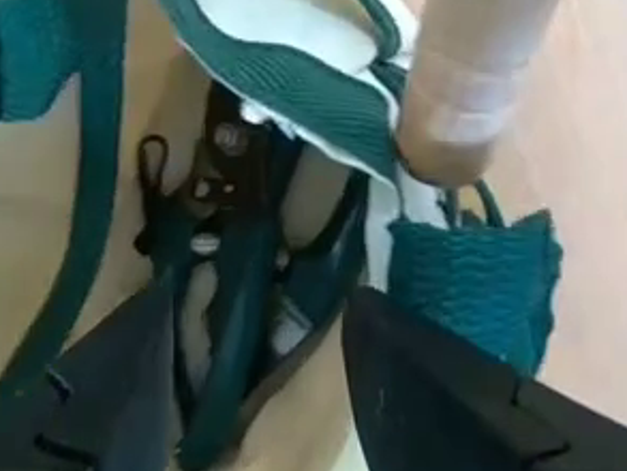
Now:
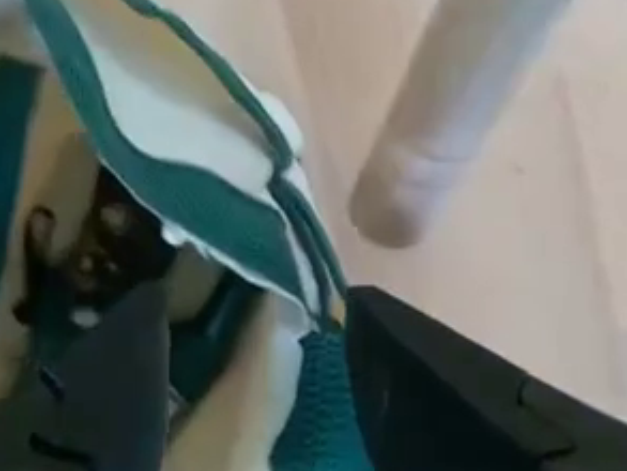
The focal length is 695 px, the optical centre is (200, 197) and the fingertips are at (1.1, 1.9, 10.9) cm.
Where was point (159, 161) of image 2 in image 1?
[246, 43]
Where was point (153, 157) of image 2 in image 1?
[239, 39]
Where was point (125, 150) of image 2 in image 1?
[209, 34]
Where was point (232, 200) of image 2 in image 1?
[328, 80]
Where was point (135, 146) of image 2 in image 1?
[221, 29]
